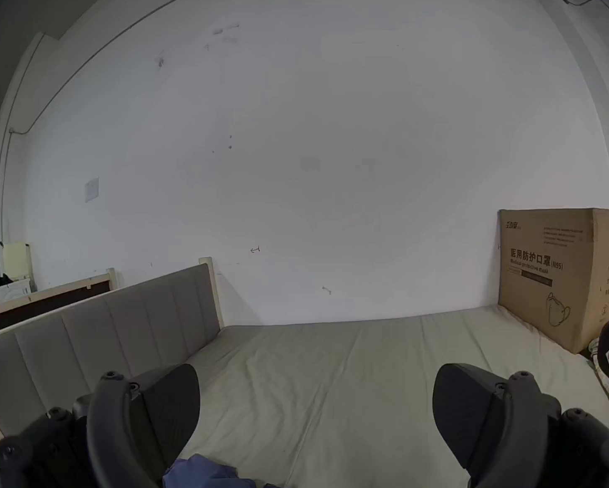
<question>How far are the surface at (289, 69) and the surface at (281, 263) from each other (inches)? Roughly is fine. Don't use digits.</question>
<answer>Forty inches</answer>
<question>Please tell me the depth of the surface at (289, 69) as seen from the camera. (in inches) Roughly is fine. Don't use digits.</question>
<answer>Forty-one inches</answer>
<question>what depth is the surface at (281, 263) at
(in inches) Roughly is fine. Don't use digits.</question>
<answer>Forty-five inches</answer>
<question>Distance of the surface at (504, 225) from the lens (inches)? Roughly is fine. Don't use digits.</question>
<answer>Thirty-five inches</answer>
<question>What depth does the camera see the surface at (263, 123) at (inches)? Roughly is fine. Don't use digits.</question>
<answer>Forty-three inches</answer>
<question>Please estimate how far the surface at (329, 193) lies from the surface at (515, 340). (in inches) Roughly is fine. Don't use digits.</question>
<answer>Thirty-nine inches</answer>
<question>Estimate how far from the lens the surface at (442, 373) is. (in inches) Roughly is fine. Don't use digits.</question>
<answer>Three inches</answer>
<question>Is the surface at (329, 193) in excess of 70 inches from the lens? Yes or no?</question>
<answer>No</answer>
